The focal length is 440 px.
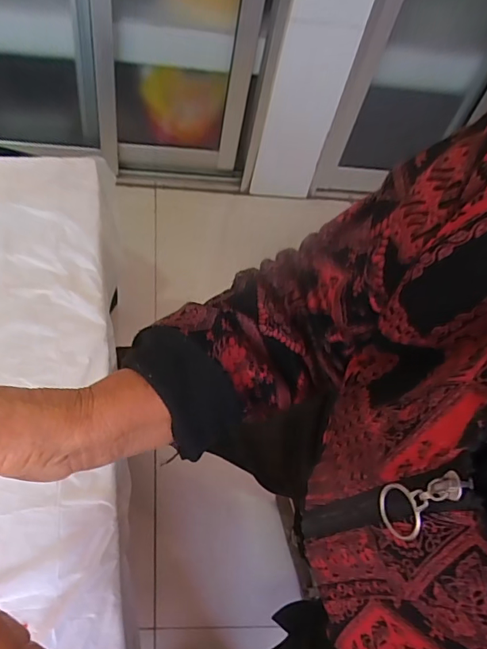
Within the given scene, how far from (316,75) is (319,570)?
1454 mm

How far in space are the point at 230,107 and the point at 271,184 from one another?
0.271 meters

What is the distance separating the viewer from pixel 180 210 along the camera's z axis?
4.846 feet

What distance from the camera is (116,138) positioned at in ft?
4.640

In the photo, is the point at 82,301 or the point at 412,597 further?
the point at 82,301

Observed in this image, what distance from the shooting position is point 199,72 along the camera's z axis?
1392 mm

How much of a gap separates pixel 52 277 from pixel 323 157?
1.135m

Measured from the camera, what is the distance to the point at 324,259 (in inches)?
12.56

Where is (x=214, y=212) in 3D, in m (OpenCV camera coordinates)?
(-0.111, -0.301, 1.516)

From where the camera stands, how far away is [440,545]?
16.3 cm

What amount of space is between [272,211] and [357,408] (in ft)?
4.384

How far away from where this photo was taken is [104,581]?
33.1cm

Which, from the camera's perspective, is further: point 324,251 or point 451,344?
point 324,251

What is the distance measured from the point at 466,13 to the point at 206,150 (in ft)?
2.315

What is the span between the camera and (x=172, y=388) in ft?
0.892

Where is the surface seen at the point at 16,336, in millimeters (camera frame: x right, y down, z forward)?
(-262, 19, 491)

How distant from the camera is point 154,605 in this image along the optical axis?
73.5 cm

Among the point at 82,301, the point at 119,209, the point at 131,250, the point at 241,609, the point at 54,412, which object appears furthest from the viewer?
the point at 119,209

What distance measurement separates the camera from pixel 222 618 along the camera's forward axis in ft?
2.451

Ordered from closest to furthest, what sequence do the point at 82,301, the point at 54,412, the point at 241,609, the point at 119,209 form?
the point at 54,412 < the point at 82,301 < the point at 241,609 < the point at 119,209

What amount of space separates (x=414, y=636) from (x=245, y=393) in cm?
17.0

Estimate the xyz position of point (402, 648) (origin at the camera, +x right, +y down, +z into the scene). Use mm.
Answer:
(78, 158, 193)

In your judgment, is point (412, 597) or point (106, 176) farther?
point (106, 176)
